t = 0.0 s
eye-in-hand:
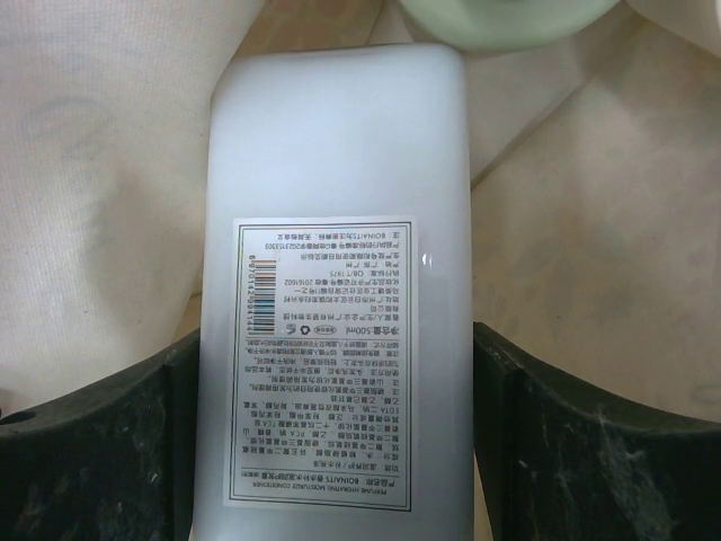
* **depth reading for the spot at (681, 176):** 15.3 cm
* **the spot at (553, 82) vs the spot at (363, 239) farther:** the spot at (553, 82)
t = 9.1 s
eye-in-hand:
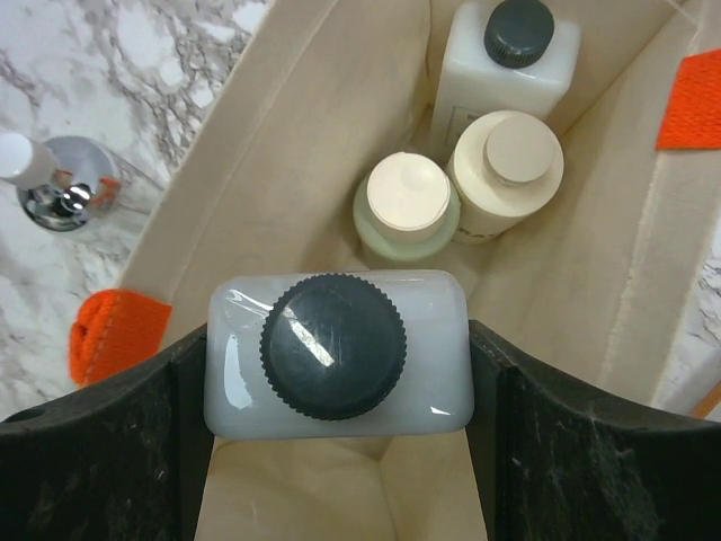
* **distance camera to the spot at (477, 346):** 11.9 cm
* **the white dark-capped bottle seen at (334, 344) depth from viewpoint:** 10.4 cm
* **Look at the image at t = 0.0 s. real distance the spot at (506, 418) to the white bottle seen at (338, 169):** 7.0 cm
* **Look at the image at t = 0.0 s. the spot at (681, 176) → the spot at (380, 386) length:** 13.3 cm
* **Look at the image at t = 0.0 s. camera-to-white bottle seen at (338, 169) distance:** 11.1 cm
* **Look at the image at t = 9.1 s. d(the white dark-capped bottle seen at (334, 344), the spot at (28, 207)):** 29.7 cm
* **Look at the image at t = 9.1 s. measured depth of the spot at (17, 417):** 7.4 cm
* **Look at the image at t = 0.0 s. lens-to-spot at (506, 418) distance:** 9.7 cm
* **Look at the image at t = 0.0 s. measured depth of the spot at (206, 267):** 11.3 cm
